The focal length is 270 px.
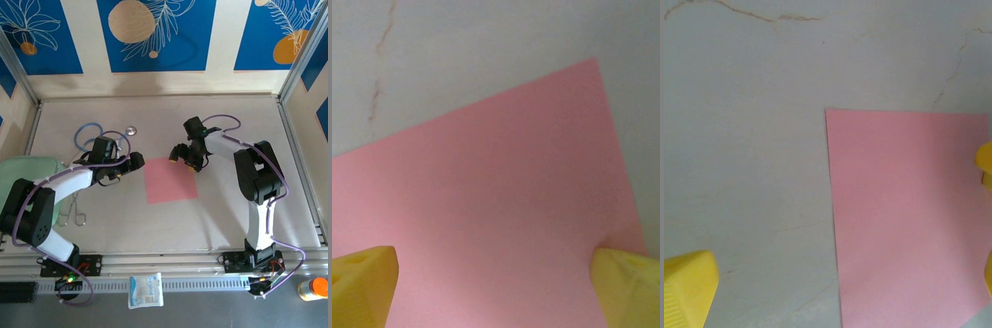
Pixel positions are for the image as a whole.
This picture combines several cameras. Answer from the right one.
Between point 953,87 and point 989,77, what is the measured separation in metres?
0.069

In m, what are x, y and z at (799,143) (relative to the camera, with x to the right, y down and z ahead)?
(-0.016, -0.011, 0.154)

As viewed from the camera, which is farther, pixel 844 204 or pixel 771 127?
pixel 844 204

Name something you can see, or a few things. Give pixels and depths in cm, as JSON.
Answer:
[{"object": "sheet", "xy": [911, 219], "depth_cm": 20.4}]

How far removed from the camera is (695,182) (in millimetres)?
127

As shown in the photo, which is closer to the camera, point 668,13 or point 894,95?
point 668,13

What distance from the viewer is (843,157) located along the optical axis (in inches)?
6.70

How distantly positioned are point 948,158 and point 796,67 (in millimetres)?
153

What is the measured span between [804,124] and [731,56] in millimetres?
50

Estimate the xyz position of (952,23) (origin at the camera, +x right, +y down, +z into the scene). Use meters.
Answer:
(0.112, -0.126, 0.232)

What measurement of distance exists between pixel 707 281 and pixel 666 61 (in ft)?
0.307

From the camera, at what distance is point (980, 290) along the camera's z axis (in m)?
0.258

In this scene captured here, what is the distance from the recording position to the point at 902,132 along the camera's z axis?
19.8cm

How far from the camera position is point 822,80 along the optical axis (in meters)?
0.162

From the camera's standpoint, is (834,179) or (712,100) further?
(834,179)

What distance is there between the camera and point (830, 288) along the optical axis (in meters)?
0.166

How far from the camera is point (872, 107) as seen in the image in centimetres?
18.2

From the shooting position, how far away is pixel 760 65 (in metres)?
0.142
